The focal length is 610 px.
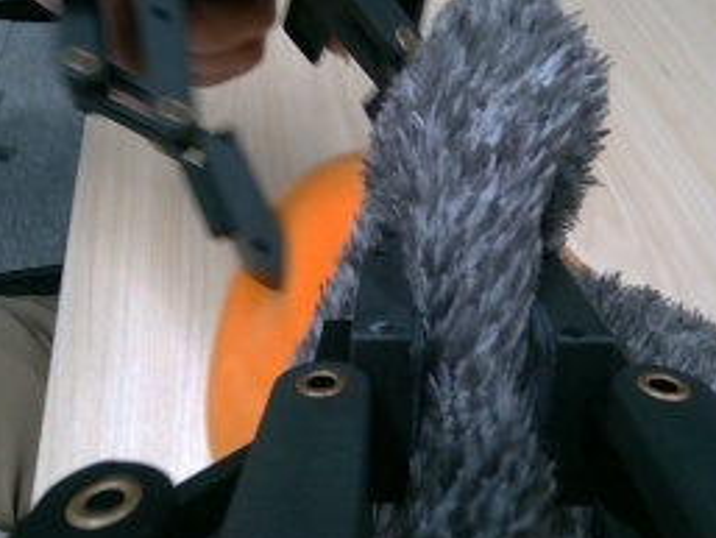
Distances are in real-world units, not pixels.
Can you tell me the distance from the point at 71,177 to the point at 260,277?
1246mm

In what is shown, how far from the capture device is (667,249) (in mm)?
278

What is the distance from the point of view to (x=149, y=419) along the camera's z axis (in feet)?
0.765

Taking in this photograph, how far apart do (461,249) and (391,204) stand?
0.015 m

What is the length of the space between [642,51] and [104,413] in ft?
1.202

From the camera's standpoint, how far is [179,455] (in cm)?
22.5

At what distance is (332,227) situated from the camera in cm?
12.5

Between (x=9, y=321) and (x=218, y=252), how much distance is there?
0.500ft

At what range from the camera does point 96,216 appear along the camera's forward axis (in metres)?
0.293

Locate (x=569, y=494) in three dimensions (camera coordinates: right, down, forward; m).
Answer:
(0.026, 0.028, 0.073)

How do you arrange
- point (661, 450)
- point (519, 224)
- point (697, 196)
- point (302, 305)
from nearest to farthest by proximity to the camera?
point (661, 450) < point (519, 224) < point (302, 305) < point (697, 196)

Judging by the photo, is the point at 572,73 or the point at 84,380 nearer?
the point at 572,73

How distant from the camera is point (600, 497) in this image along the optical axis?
0.069m

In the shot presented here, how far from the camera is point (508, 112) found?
82 millimetres

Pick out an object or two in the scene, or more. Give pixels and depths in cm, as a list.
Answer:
- grey fuzzy cover (502, 118): 8.1 cm
- orange toy (271, 313): 12.6 cm

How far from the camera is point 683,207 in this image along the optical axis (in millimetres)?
294

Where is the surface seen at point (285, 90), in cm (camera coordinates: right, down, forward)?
(-4.1, -10.3, 34.9)

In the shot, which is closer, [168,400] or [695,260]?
[168,400]
